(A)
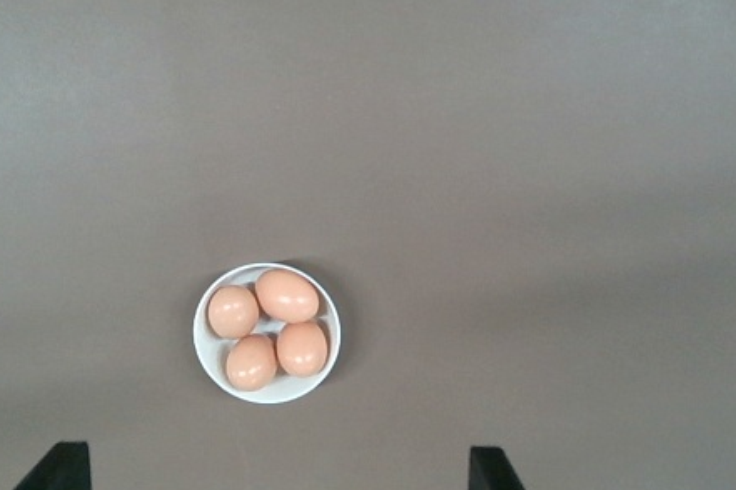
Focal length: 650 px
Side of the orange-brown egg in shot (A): left.
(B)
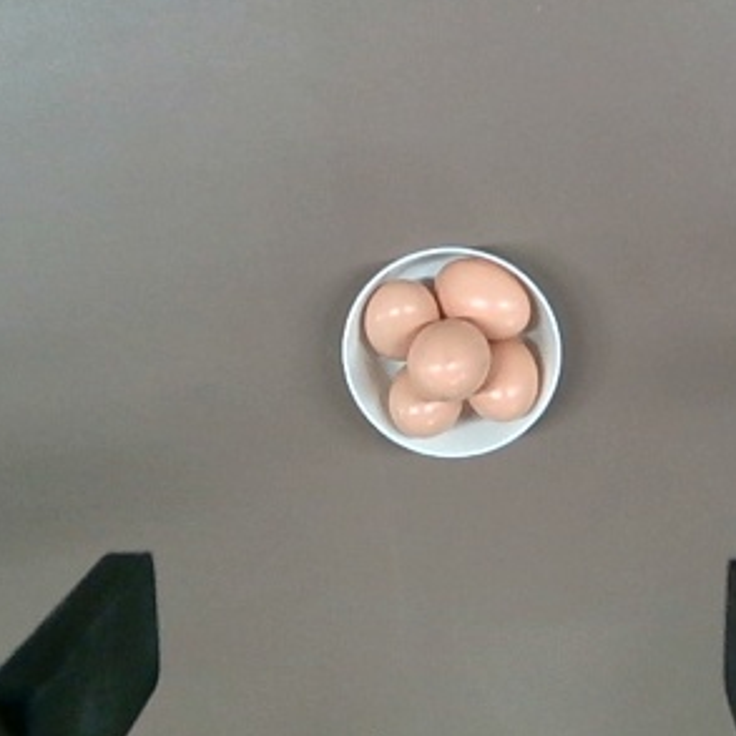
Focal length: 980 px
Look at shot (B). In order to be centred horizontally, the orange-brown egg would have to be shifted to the left.
